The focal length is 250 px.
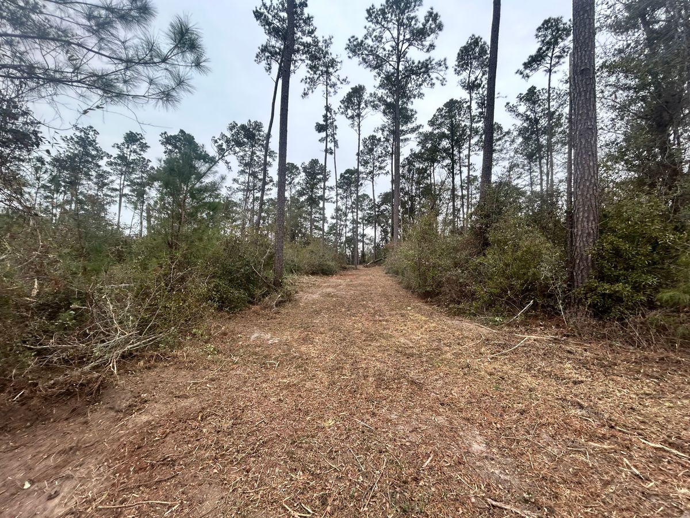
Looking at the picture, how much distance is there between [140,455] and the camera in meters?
1.61

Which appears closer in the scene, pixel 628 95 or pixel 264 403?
pixel 264 403

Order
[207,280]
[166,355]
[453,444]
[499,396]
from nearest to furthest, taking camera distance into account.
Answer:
[453,444], [499,396], [166,355], [207,280]

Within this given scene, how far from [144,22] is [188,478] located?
4827mm

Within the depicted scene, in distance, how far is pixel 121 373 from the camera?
258cm

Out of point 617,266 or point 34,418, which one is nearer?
point 34,418

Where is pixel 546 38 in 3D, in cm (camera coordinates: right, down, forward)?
(1006, -1101, 1227)

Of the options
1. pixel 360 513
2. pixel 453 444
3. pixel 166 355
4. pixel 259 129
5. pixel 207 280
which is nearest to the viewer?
pixel 360 513

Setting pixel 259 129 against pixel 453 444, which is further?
pixel 259 129

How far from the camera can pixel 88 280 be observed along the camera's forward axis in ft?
10.1

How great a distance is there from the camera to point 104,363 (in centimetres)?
258

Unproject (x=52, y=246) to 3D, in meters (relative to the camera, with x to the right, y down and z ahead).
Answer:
(-3.41, -0.15, 2.87)

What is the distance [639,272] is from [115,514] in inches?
207

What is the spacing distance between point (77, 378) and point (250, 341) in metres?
1.81

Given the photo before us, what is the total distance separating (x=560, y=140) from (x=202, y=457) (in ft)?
46.8

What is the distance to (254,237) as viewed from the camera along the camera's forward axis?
698 cm

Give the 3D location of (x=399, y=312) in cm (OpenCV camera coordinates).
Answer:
(118, 114, 529)

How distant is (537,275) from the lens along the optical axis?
3820 millimetres

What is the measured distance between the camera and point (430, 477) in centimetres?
143

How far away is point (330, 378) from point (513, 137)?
21.3 meters

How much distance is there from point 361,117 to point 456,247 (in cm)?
1531

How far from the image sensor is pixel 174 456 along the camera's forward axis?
161cm

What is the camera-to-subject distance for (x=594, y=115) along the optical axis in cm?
358
